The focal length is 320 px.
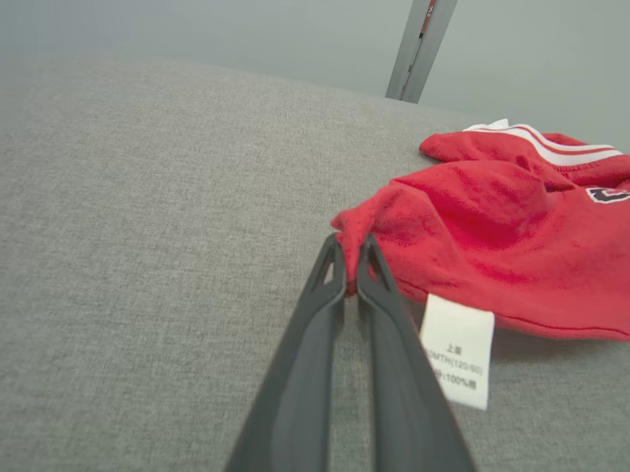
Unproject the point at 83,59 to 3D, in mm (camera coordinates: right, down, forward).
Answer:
(-225, -171, 312)

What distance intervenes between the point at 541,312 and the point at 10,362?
0.707ft

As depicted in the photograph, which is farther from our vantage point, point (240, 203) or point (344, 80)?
point (344, 80)

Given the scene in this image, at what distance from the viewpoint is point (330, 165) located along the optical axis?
236 millimetres

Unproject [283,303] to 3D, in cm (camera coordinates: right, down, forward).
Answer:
(-1.5, 3.3, 15.9)

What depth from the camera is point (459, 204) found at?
6.30 inches

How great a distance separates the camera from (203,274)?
0.163 metres

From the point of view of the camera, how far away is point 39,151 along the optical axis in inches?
8.12

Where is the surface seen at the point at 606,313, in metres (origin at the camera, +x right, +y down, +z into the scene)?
(0.146, 0.040, 0.146)

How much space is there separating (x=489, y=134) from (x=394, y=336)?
22.6cm

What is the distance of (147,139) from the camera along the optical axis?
227mm

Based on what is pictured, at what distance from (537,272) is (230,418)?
158 millimetres

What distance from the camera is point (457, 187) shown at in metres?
0.163

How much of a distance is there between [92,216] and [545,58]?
31.33 inches

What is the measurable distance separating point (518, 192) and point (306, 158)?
0.469 feet

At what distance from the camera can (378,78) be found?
0.625 meters

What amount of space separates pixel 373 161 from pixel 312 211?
0.259 feet

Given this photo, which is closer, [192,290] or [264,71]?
[192,290]

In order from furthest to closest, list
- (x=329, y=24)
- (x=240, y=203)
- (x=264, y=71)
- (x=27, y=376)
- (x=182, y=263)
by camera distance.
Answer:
(x=264, y=71), (x=329, y=24), (x=240, y=203), (x=182, y=263), (x=27, y=376)

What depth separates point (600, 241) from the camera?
0.160 meters

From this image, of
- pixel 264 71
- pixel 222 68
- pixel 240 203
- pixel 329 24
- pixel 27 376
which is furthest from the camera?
pixel 264 71

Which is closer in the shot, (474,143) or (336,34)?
(474,143)

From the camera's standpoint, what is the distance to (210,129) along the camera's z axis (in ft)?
0.813
